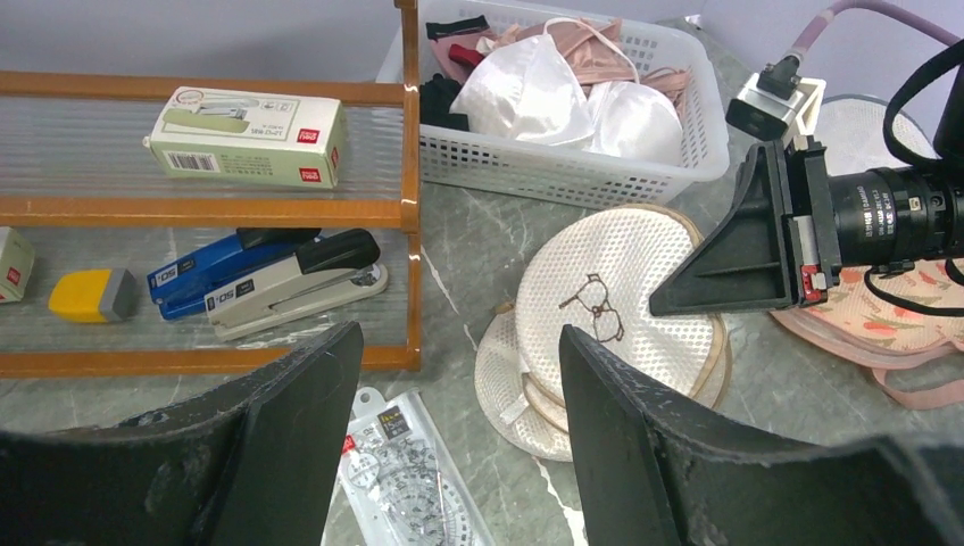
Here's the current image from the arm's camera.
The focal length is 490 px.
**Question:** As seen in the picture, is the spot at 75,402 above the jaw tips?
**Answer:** no

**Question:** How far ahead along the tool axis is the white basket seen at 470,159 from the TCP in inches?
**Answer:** 12.7

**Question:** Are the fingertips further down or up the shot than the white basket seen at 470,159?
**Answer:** down

